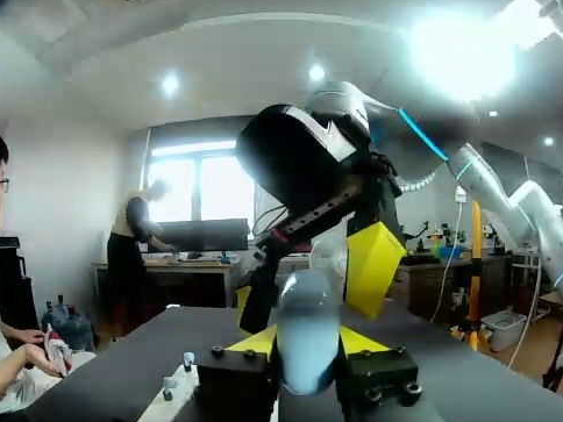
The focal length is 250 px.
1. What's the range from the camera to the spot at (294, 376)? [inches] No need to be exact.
The depth is 4 inches.
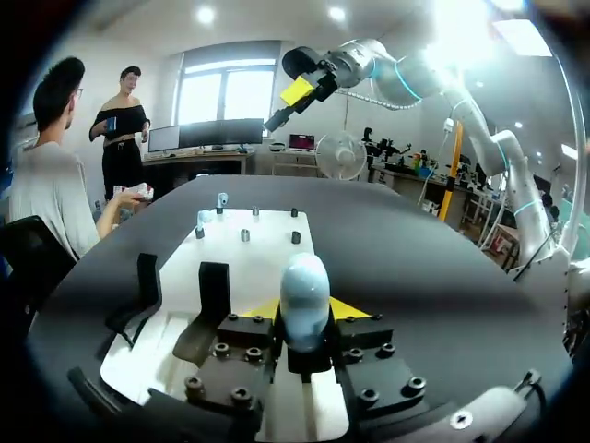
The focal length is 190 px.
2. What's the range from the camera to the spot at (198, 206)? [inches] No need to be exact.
The depth is 13 inches.
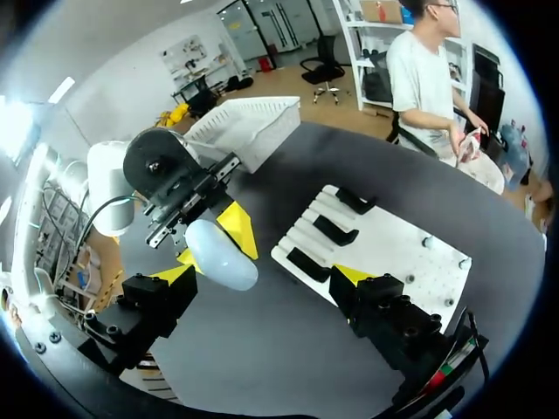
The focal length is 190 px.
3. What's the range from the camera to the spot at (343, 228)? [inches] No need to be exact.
The depth is 10 inches.
